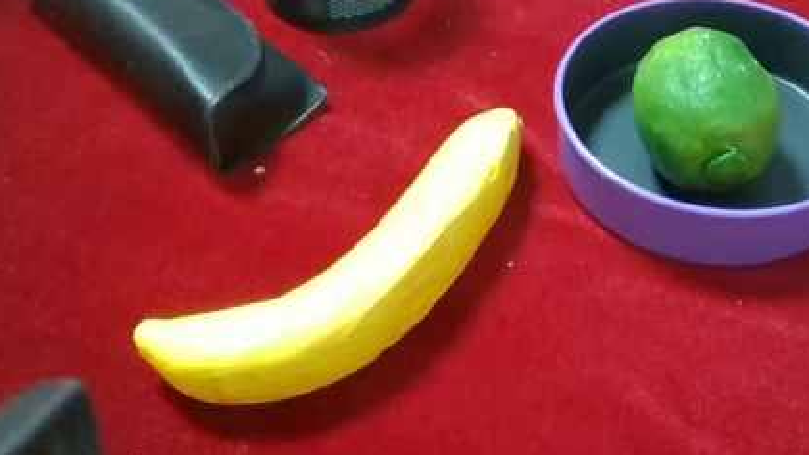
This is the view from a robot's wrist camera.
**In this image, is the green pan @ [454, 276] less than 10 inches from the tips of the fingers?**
green pan not found

**The gripper must shift which way to line up with the lime @ [708, 106], left or right?**
right

**Sideways distance, fingertips to the pan @ [612, 185]? Use inches. Leave out the unit. Positive means right.**
1.9

